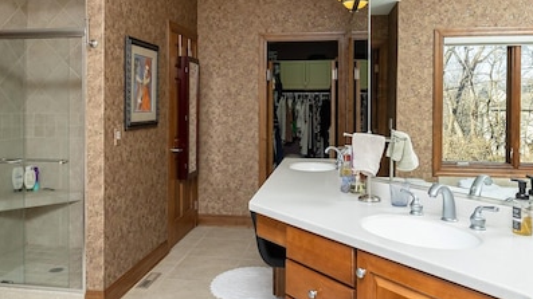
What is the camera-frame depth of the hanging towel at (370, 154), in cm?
206.8
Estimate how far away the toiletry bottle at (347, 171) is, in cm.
236.5
